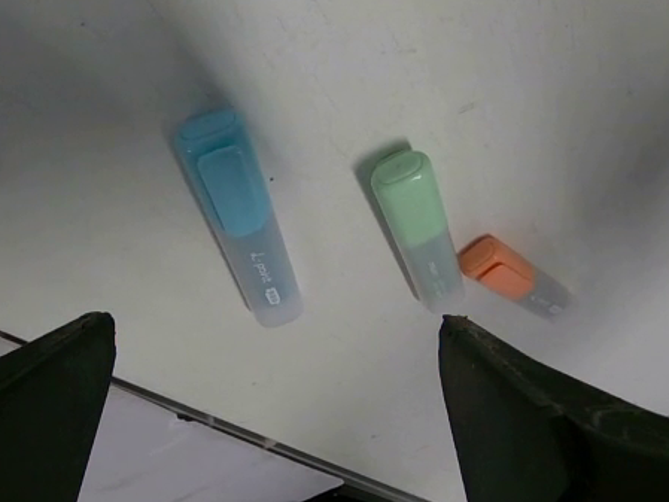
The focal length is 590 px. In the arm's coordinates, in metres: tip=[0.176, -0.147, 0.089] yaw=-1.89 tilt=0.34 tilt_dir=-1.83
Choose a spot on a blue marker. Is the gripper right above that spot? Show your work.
Blue marker: pixel (234, 210)
Where the gripper would land: (213, 170)
Offset right in the picture ~ 0.005 m
Offset up in the picture ~ -0.018 m
Picture right, in the arm's axes = (cos(yaw), sin(yaw)) = (cos(-1.89), sin(-1.89)) = (-0.314, -0.949)
Picture up, in the arm's axes = (-sin(yaw), cos(yaw)) = (0.949, -0.314)
Move = offset right * picture right + offset up * picture up = 0.005 * (-0.314, -0.949) + (-0.018) * (0.949, -0.314) = (-0.019, 0.001) m
Goal = tip + move = (0.176, -0.147) + (-0.019, 0.001) = (0.157, -0.146) m
Distance to move = sqrt((-0.019)**2 + 0.001**2) = 0.019 m
Lined up (within 0.02 m)? 0.019 < 0.02, so yes
